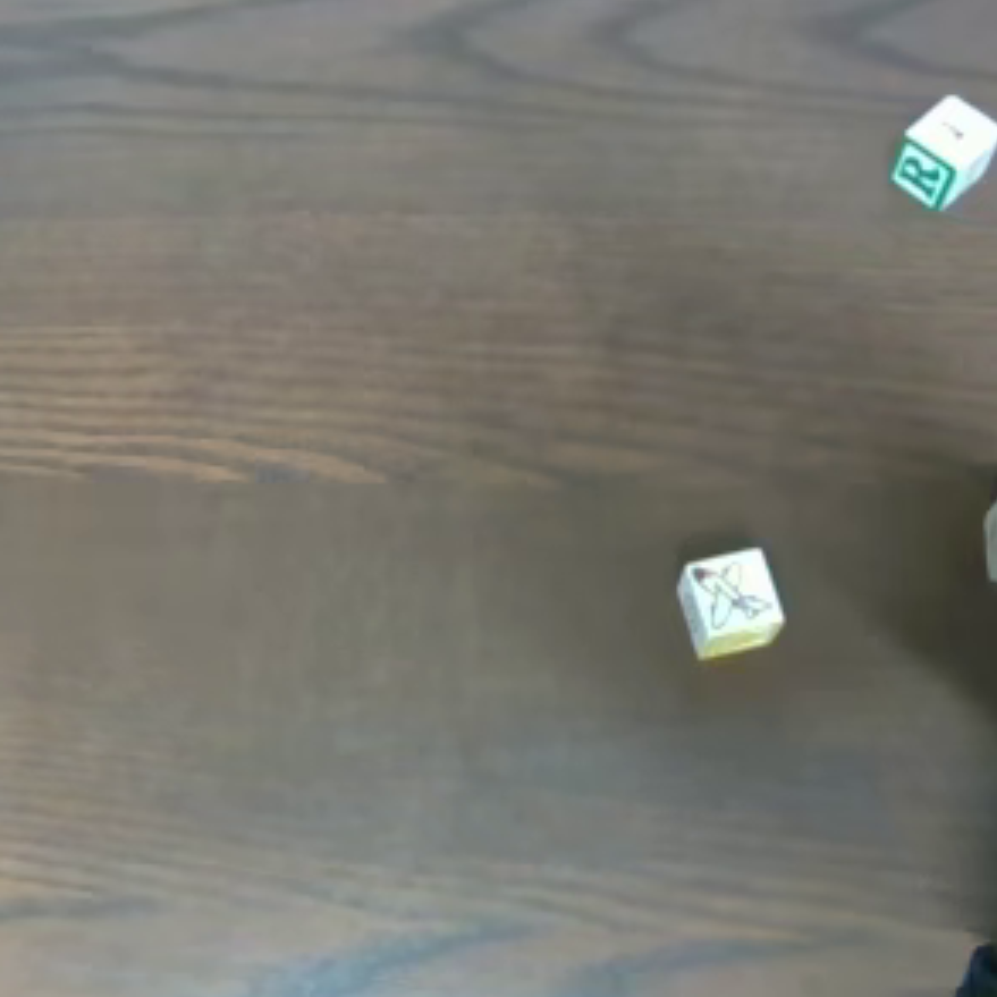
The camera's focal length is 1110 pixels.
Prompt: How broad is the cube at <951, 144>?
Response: Around 0.037 meters across.

